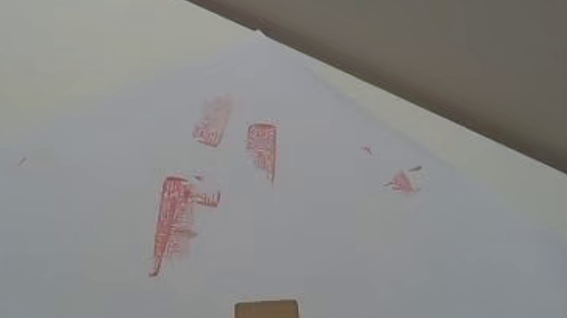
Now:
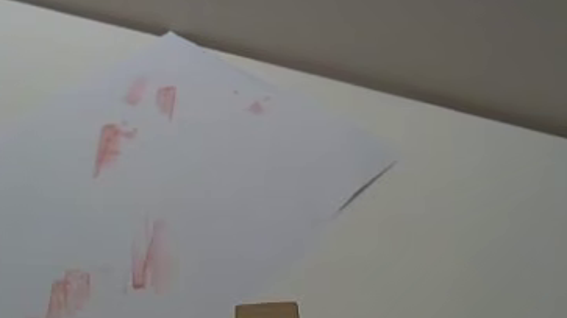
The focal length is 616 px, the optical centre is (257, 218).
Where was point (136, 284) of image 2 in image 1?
out of view
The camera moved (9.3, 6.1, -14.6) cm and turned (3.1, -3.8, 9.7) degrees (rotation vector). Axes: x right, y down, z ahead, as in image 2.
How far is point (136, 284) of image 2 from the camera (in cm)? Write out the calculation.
Same point in image 1: out of view, so can't triangulate
Depth by eye ≈ 31.1 cm
